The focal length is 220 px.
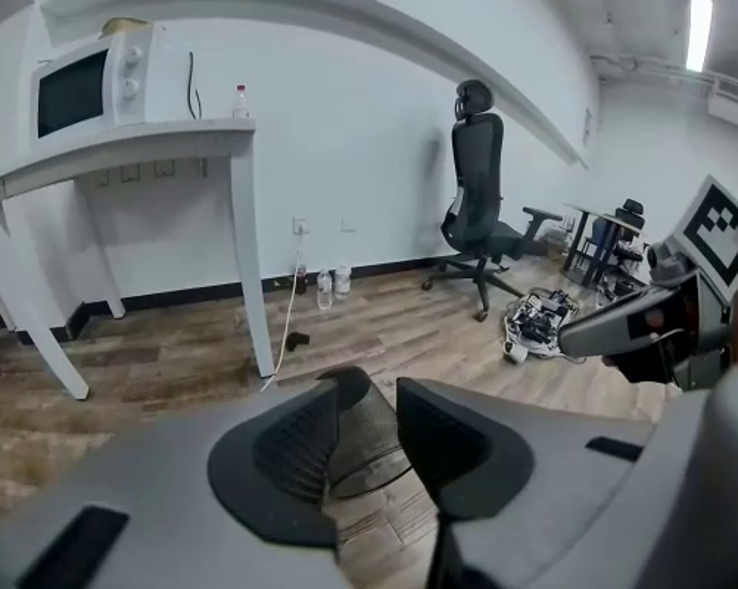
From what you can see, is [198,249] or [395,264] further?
[395,264]

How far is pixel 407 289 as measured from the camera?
4.582 feet

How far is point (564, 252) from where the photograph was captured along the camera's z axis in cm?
233.6

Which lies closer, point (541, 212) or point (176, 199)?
point (176, 199)

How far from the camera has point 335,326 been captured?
1.027 m

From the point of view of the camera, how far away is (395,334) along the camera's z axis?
1.019 metres

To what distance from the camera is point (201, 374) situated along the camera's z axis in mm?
677

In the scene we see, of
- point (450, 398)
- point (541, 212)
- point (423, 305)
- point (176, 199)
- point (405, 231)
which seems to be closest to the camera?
point (450, 398)

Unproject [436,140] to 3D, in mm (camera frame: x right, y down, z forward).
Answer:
(435, -966, 1181)

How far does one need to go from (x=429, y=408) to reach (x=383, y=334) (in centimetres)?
93.9

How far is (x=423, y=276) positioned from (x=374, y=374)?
3.150ft

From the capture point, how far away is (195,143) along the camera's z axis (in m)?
0.311

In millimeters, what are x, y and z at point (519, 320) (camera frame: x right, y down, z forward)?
(805, 151, 1069)

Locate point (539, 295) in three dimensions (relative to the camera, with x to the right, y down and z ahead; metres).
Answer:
(1.076, 0.023, 1.209)

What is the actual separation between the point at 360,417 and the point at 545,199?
3167mm

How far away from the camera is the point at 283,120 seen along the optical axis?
767 mm

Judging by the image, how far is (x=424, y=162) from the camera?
1230 millimetres

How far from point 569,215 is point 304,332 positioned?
12.708ft

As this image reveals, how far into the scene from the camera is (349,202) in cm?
114.4

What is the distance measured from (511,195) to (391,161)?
4.772ft

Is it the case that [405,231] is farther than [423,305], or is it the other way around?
[405,231]

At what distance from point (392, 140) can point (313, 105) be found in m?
0.474

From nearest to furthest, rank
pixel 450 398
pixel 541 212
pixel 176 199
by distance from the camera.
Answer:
1. pixel 450 398
2. pixel 176 199
3. pixel 541 212
